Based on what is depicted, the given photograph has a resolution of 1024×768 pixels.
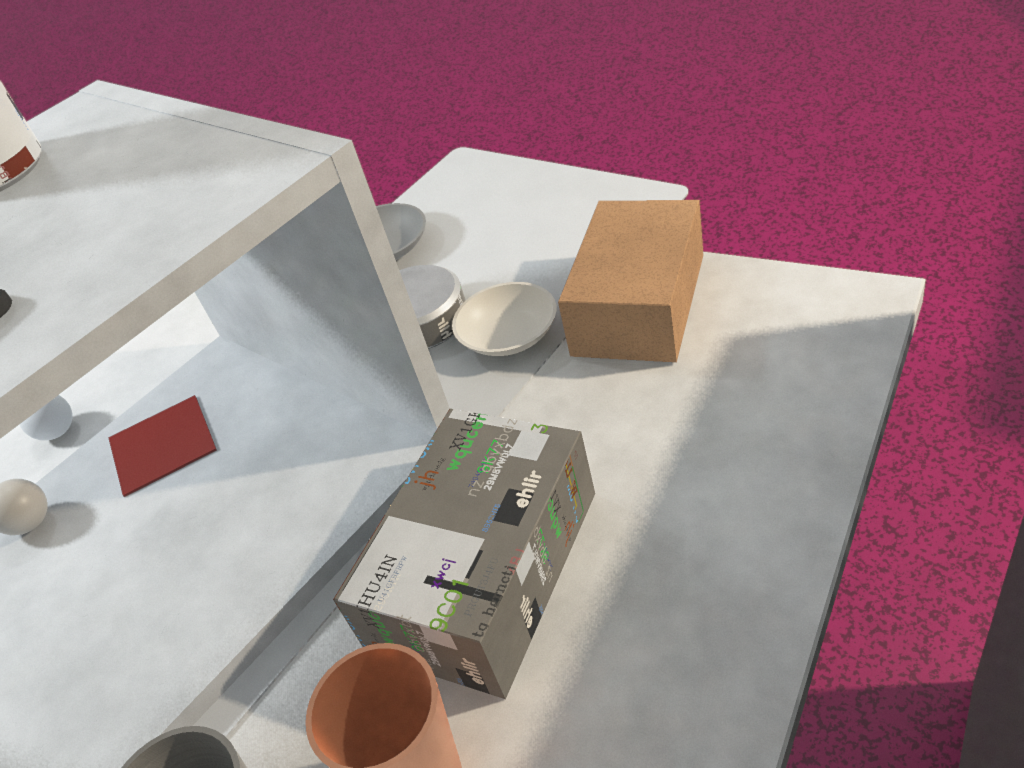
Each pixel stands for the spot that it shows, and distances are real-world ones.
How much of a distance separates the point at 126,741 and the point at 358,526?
19.1 centimetres

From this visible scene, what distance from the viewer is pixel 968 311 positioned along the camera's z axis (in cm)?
151.2

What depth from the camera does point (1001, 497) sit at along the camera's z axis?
1.246 metres

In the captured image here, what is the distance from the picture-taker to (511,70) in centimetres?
255.2

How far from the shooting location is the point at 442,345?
2.537 ft

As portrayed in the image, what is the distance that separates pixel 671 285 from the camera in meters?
0.674

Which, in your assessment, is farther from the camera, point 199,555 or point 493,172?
point 493,172

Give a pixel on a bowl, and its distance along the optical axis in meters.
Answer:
[504,318], 0.776 meters

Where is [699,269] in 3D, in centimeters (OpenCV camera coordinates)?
(16.2, -9.9, 77.1)

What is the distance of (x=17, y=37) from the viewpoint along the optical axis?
3.779m

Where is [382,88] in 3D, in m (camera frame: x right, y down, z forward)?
(-0.383, -0.875, 2.647)

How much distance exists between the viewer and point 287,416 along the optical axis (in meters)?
0.723

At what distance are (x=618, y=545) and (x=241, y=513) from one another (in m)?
0.277

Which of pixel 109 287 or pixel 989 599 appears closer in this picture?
pixel 109 287

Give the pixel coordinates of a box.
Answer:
(633, 280)

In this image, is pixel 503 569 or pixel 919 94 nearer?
pixel 503 569

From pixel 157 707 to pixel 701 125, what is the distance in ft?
6.199

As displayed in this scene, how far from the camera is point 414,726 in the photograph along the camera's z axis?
0.508 meters

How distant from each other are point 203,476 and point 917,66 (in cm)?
202.8
